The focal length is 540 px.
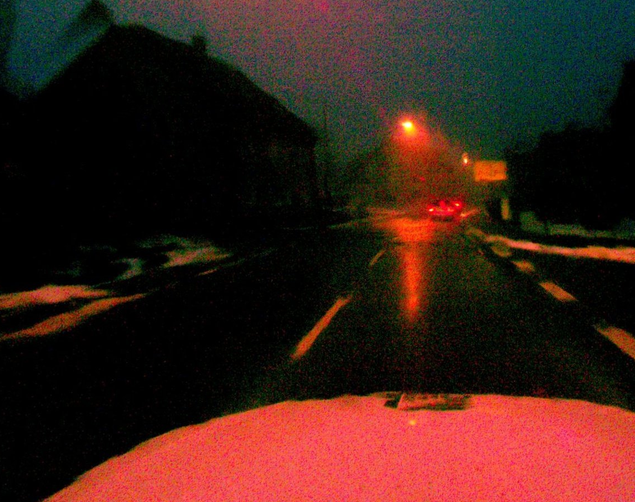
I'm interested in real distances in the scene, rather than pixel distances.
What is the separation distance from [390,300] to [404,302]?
14.2 inches

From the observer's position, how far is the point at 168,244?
612 inches

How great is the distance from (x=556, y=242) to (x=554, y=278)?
6.37 meters

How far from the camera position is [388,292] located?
819 centimetres

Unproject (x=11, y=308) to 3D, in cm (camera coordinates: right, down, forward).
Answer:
(-384, 68, 807)

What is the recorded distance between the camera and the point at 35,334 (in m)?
7.02

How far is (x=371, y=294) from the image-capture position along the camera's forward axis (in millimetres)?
8193

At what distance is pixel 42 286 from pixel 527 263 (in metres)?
8.37

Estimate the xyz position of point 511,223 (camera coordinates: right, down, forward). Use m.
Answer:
(8.72, -1.14, 22.82)

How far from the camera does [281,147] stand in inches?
1341

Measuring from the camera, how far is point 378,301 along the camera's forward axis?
7.80 m

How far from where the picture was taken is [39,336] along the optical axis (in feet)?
22.5

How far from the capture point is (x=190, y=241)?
53.0 ft

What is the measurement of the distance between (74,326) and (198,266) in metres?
5.29

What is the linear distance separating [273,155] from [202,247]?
1718 centimetres

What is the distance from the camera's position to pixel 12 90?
8.79m

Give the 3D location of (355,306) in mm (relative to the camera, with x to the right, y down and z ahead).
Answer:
(583, 730, 7443)
